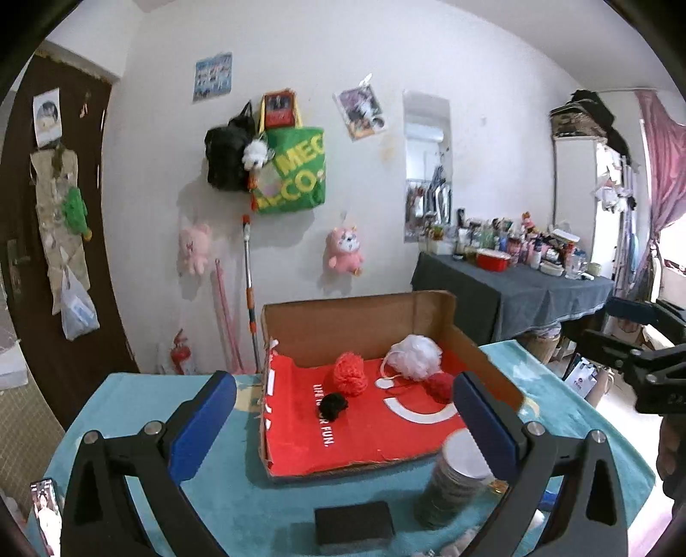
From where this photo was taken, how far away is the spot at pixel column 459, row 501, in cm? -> 16.3 cm
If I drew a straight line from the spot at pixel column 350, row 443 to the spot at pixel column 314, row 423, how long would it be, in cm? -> 6.5 cm
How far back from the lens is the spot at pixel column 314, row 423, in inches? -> 14.1 in
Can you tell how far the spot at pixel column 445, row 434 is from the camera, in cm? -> 32.4 cm
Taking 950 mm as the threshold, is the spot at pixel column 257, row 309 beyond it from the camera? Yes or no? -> yes
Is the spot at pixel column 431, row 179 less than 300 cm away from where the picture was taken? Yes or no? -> yes
